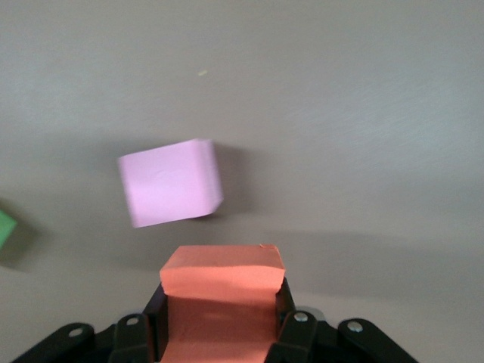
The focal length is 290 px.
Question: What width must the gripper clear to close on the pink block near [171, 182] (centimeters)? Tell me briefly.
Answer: A grasp on the pink block near [171, 182] requires a jaw opening of about 5.9 cm.

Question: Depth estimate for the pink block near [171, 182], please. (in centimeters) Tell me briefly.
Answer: In this image, the depth of the pink block near [171, 182] is roughly 22.8 cm.

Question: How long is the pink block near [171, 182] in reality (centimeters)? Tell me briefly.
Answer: Physically, the pink block near [171, 182] is about 9.0 cm in length.

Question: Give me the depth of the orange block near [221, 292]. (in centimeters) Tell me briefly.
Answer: The orange block near [221, 292] is at a depth of 12.8 cm.

